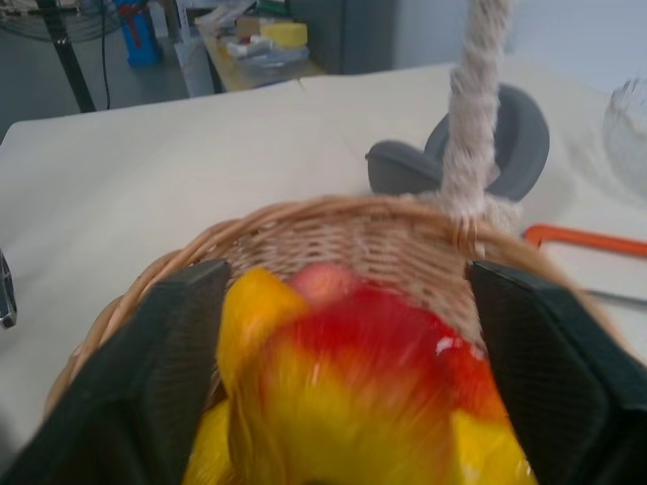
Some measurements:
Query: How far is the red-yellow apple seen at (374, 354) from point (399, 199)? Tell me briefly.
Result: Measured in 3D, the distance from the red-yellow apple seen at (374, 354) to point (399, 199) is 12.2 centimetres.
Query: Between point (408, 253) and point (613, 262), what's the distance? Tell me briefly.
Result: The estimated distance from point (613, 262) to point (408, 253) is 19.5 centimetres.
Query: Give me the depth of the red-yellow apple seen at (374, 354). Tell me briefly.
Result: Along the camera's viewing axis, the red-yellow apple seen at (374, 354) is 10.4 centimetres out.
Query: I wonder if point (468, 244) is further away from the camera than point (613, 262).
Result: no
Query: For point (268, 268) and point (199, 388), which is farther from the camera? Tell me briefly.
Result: In this photo, of point (268, 268) and point (199, 388), the more distant one is point (268, 268).
